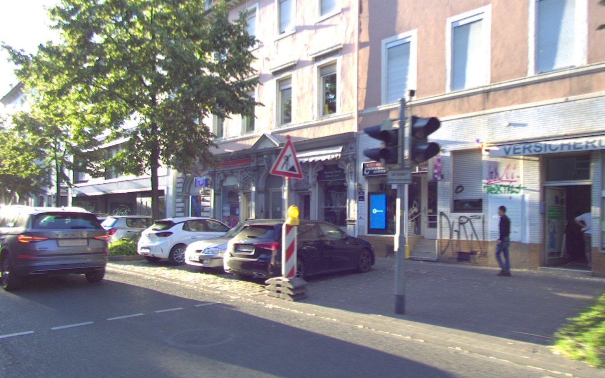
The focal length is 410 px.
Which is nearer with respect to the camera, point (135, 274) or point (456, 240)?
point (135, 274)

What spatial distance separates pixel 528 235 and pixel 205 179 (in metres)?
16.2

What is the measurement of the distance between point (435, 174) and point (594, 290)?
22.4ft

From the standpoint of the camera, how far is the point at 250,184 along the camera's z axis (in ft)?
65.1

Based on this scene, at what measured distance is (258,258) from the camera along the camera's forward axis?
8471 mm

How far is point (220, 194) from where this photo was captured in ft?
71.3

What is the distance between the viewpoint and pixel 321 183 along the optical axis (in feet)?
55.9

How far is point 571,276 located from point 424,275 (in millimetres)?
3579

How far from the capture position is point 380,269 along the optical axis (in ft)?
36.4

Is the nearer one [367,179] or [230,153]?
[367,179]

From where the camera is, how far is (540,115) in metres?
10.7

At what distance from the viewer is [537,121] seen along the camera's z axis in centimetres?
1073

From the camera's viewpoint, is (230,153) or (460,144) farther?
(230,153)

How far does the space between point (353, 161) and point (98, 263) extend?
9411 millimetres

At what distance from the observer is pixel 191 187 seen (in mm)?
23833

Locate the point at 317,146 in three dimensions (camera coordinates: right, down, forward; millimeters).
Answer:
(620, -1675, 16394)

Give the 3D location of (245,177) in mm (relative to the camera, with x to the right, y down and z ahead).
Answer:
(-2772, -551, 20074)

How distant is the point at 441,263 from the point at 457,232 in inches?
42.1

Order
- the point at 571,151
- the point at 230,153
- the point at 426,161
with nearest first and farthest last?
the point at 426,161
the point at 571,151
the point at 230,153

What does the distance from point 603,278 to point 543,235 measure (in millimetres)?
1670

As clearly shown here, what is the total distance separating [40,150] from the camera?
23117 mm

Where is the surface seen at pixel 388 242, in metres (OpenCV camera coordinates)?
(2.97, 1.80, 13.81)

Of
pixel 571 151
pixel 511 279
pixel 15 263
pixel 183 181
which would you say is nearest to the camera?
pixel 15 263
